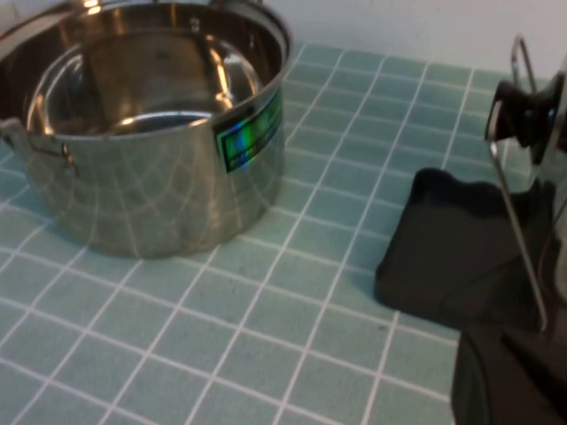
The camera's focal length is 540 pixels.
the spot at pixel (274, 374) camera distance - 35.4 centimetres
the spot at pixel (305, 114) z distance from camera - 56.7 centimetres
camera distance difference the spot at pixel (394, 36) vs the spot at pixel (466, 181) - 14.8 centimetres
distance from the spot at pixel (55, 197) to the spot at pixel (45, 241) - 6.6 centimetres
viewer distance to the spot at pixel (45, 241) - 44.4 centimetres
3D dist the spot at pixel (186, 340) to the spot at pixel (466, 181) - 28.4 centimetres
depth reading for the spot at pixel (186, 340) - 37.3 centimetres
